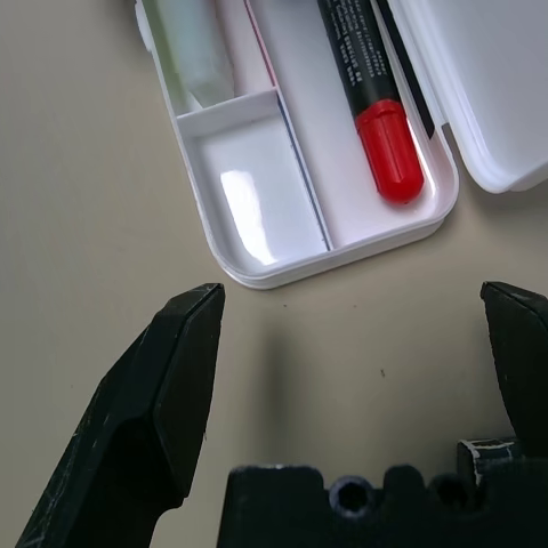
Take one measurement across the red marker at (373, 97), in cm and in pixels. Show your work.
True size ≈ 1.6 cm
Endpoints: (351, 105), (397, 90)
Size in the image = √((397 - 351)² + (105 - 90)²) = 48 px
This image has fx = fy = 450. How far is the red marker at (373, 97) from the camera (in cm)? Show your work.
Distance = focal length · true size / size in the image = 450 · 1.6 / 48 = 15.0 cm
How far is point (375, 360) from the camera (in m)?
0.15
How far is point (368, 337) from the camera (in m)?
0.15
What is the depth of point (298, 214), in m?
0.15
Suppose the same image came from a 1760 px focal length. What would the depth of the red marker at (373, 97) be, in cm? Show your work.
Distance = focal length · true size / size in the image = 1760 · 1.6 / 48 = 58.7 cm
